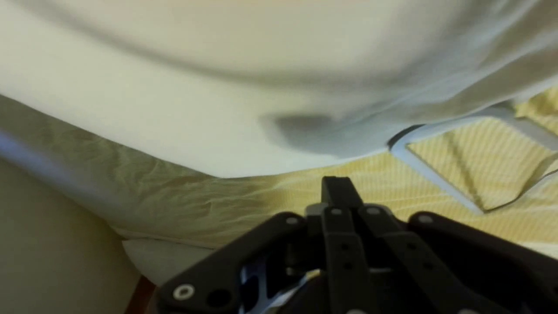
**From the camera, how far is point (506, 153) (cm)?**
38.8 cm

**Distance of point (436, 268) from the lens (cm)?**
8.8 cm

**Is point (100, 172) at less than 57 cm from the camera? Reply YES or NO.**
NO

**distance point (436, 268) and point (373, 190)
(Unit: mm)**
486 mm

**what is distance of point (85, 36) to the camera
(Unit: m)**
0.126 m

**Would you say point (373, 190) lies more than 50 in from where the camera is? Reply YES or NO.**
NO

